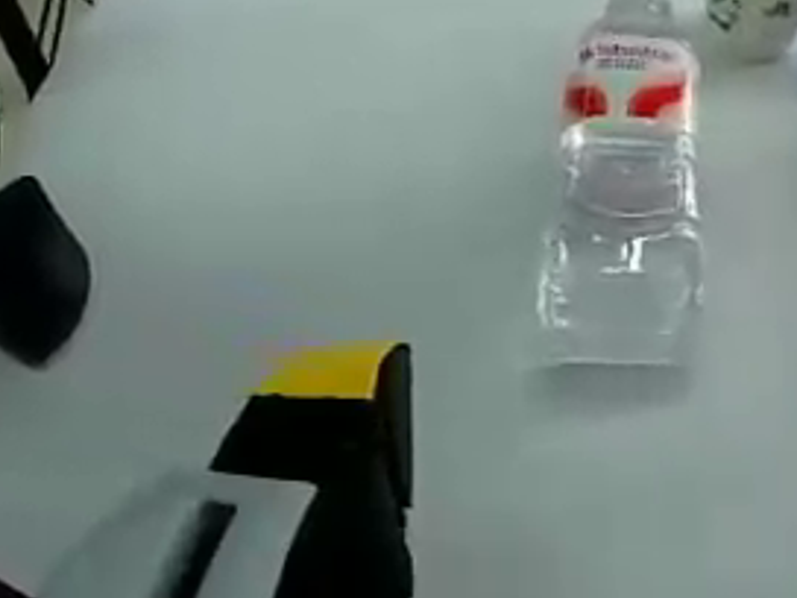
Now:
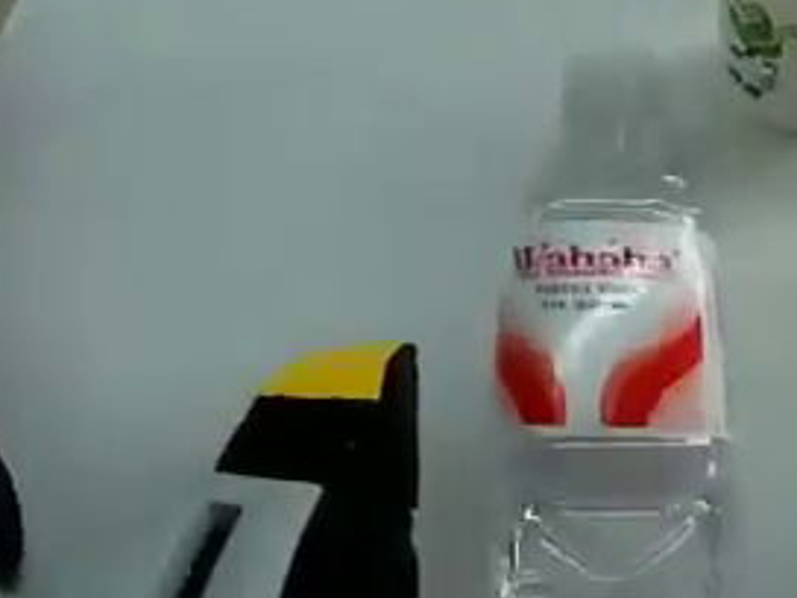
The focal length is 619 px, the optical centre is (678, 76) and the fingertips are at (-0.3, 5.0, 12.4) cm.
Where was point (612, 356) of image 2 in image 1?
[637, 88]
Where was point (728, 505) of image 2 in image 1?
[702, 256]
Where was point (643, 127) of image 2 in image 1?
[657, 16]
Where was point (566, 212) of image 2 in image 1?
[612, 29]
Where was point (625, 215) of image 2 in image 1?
[647, 34]
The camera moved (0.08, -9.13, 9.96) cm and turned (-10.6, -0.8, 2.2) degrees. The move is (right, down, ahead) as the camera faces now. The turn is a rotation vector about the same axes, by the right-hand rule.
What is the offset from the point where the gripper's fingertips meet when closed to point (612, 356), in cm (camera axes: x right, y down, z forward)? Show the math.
In image 1: (637, 88)
Lens distortion: large, but it mostly cancels out here
Corrected for the turn = (637, 88) rotated by (10.6, 0.8, -2.2) degrees = (643, -26)
Parallax in y = -26 - 356 = -382 px
Pixels from centre = -26 - 76 = -102 px
Depth = (focal length × move down - pixels from centre × move ahead) / parallax = (619 × (-9.13) - (-102) × 9.96) / (-382) = (-5651.47 - (-1015.92)) / (-382) = -4635.55 / (-382) = 12.1 cm
Right of the camera ≈ -1.4 cm
Down from the camera ≈ 5.9 cm
Offset = (right, down, depth) - fingertips = (-1.4, 5.9, 12.1) - (-0.3, 5.0, 12.4) = (-1.1, 0.9, -0.3) cm
Between the fingers? yes
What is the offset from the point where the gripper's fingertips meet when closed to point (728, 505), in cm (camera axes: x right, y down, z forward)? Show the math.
In image 1: (702, 256)
Lens distortion: too large to triangulate
Depth by eye ≈ 13.9 cm
Right of the camera ≈ 1.4 cm
Down from the camera ≈ 11.7 cm
Offset = (right, down, depth) - fingertips = (1.4, 11.7, 13.9) - (-0.3, 5.0, 12.4) = (1.7, 6.7, 1.5) cm
Between the fingers? no
